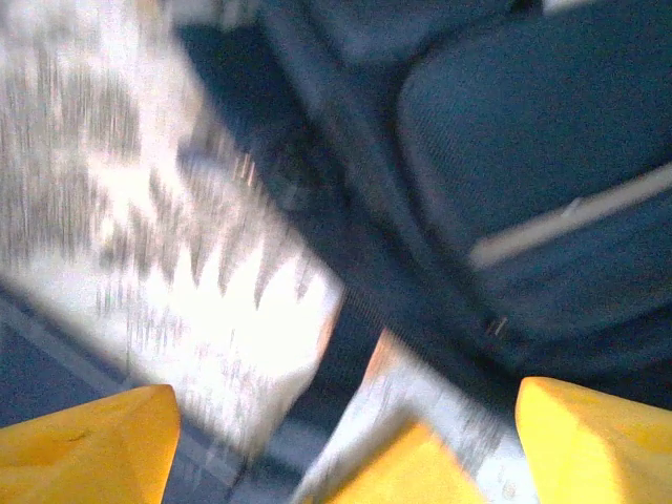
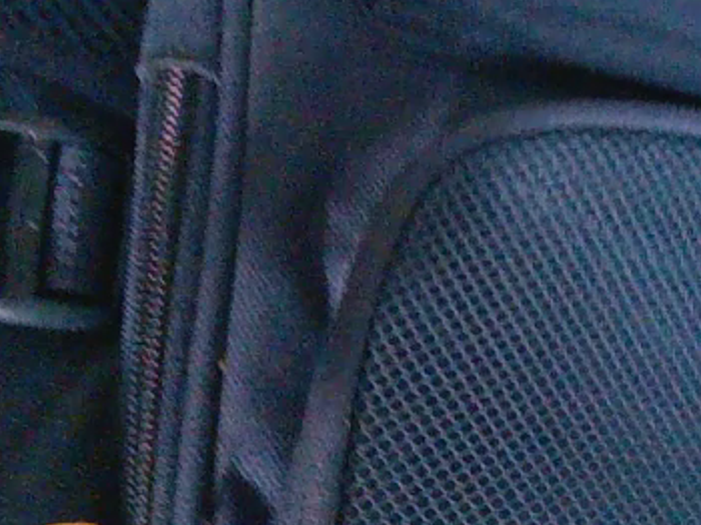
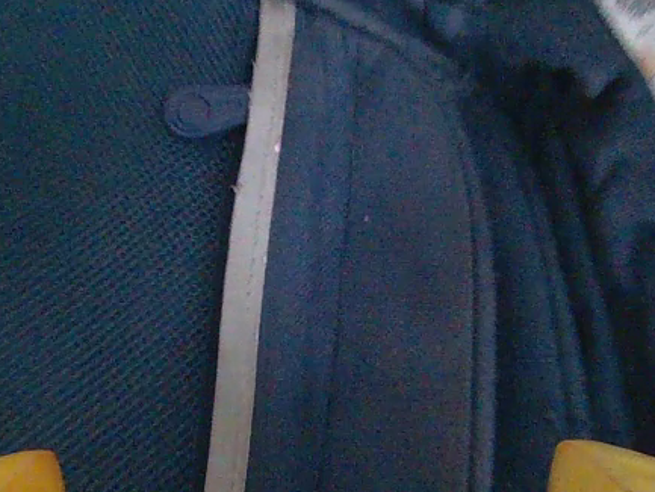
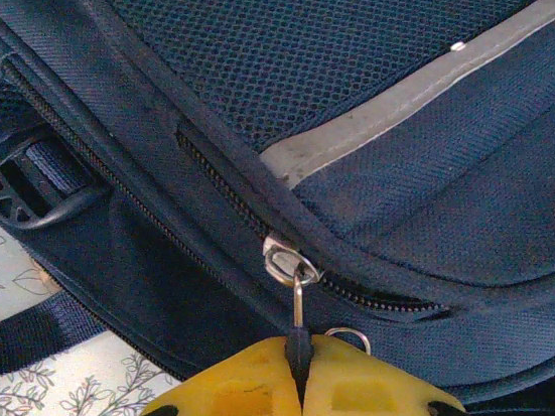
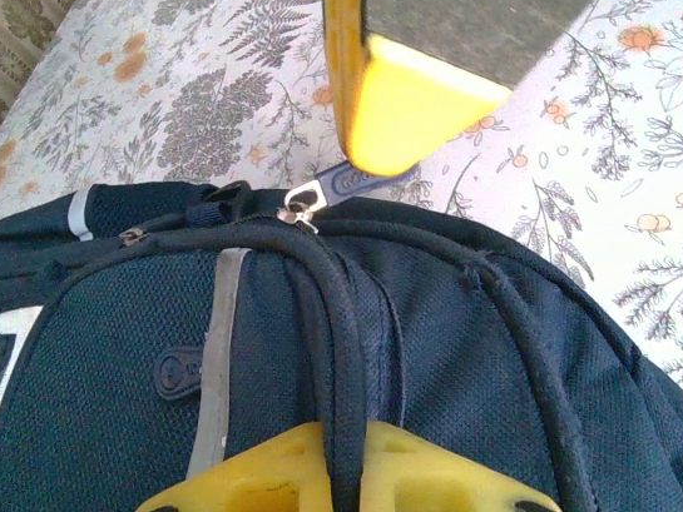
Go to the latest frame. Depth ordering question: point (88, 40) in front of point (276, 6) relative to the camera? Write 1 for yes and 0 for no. 0
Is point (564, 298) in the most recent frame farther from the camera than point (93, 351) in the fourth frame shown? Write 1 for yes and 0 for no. 0
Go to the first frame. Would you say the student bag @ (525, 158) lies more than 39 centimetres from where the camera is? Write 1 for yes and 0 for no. 0
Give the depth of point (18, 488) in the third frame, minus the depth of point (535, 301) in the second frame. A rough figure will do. -5 centimetres.
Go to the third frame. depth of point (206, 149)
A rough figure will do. About 14 centimetres.
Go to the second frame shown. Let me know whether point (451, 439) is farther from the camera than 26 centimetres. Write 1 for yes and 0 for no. 0
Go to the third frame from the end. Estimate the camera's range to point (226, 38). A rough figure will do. About 15 centimetres.
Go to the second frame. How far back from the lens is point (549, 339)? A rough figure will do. About 13 centimetres.
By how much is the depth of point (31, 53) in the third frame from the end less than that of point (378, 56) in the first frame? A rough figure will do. 5 centimetres.
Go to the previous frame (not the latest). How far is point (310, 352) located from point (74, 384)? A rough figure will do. About 13 centimetres.
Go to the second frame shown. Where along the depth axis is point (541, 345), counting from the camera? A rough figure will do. About 13 centimetres.
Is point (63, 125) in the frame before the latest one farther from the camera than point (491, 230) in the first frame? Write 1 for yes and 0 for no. 0
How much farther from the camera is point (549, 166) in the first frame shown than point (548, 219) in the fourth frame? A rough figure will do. 11 centimetres.
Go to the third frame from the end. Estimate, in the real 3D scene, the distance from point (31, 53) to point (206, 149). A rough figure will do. About 5 centimetres.
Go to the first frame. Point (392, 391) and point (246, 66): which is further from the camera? Point (392, 391).
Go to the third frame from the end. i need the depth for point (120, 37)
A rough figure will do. About 15 centimetres.
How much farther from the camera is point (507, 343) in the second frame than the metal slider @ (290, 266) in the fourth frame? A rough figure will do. 5 centimetres.
